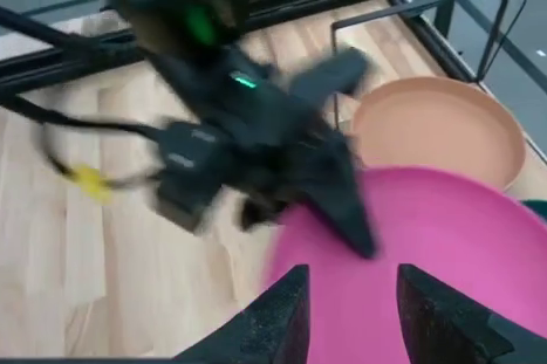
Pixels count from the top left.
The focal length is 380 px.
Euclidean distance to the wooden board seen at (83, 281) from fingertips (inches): 17.6
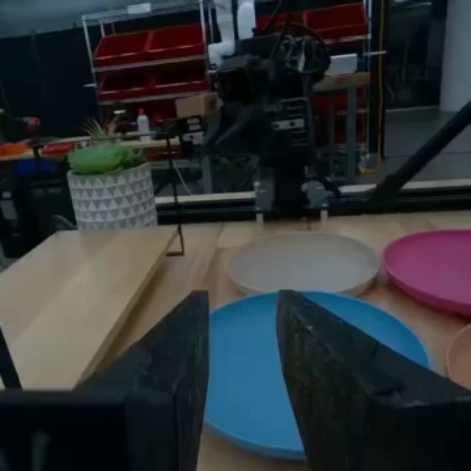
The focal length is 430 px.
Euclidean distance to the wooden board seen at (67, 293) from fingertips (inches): 15.1
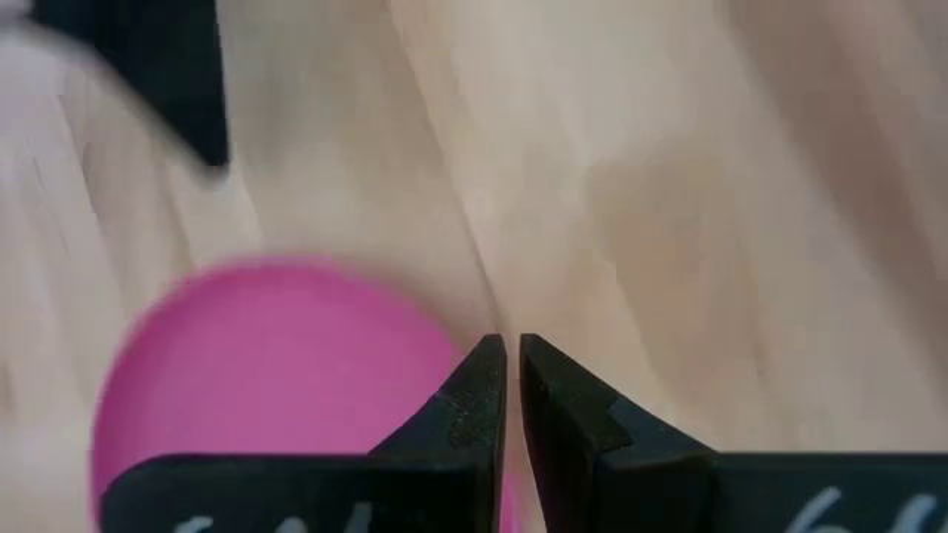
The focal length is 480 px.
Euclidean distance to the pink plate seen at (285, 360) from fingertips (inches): 5.6
